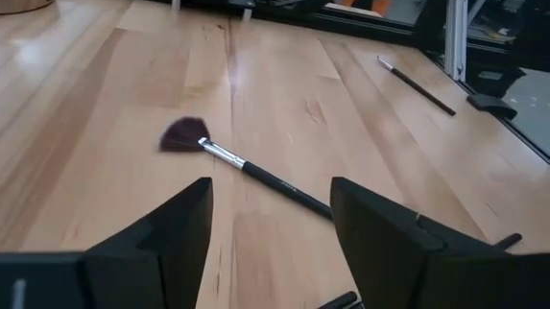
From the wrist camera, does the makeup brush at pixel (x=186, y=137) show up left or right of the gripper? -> left
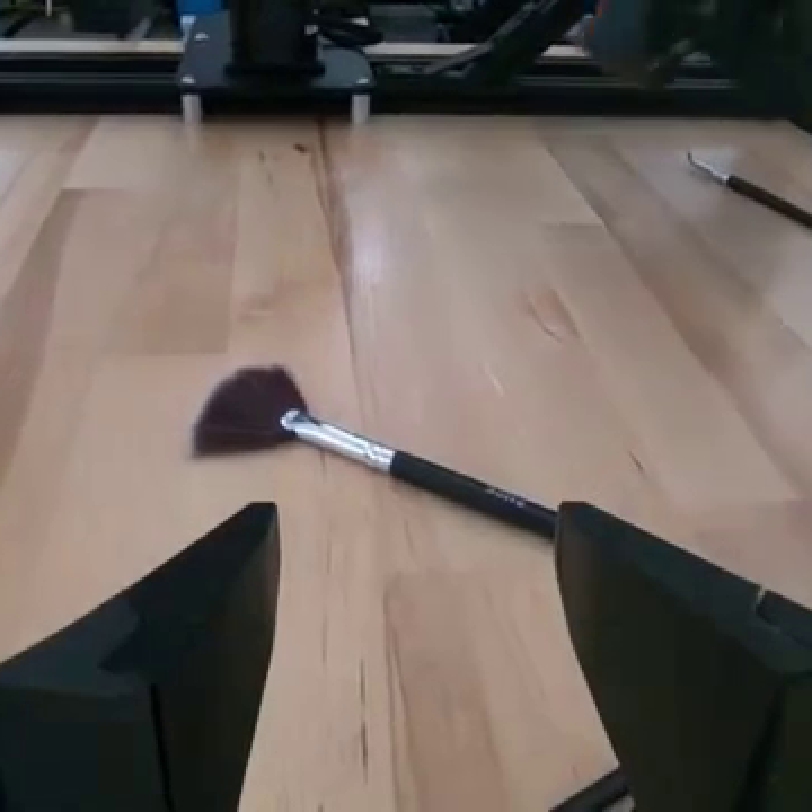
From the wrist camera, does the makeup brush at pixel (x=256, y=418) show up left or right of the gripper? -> left
